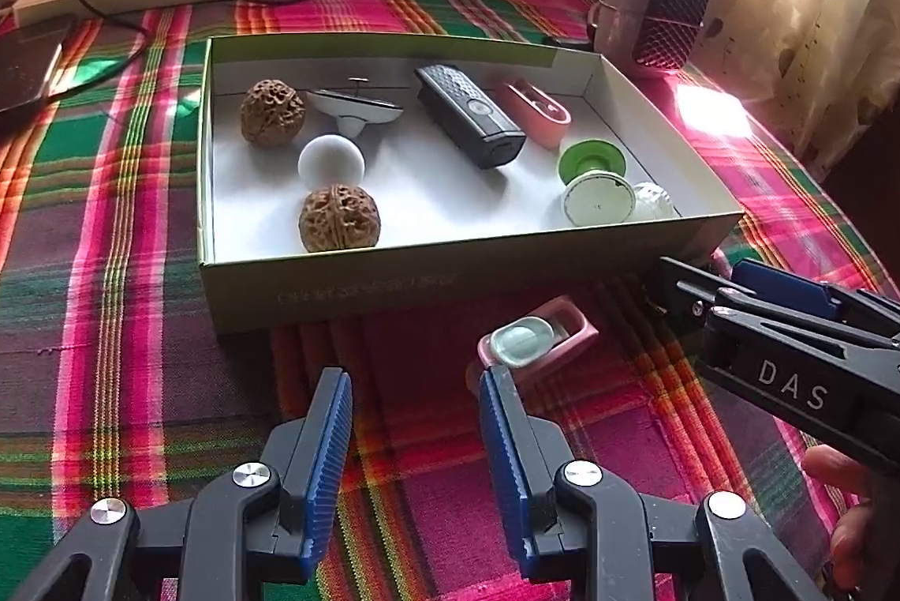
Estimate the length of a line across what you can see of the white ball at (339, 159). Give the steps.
Real size ≈ 2.6 cm
Endpoints: (297, 164), (363, 157)
Size in the image = √((363 - 297)² + (164 - 157)²) = 66 px
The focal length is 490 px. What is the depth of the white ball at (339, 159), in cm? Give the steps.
Distance from the camera = focal length × real size / size in the image = 490 × 2.6 / 66 = 19.3 cm
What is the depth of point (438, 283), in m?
0.16
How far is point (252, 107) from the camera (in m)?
0.19
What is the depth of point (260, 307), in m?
0.14
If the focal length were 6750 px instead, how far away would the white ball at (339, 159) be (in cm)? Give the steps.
Distance from the camera = focal length × real size / size in the image = 6750 × 2.6 / 66 = 265.9 cm
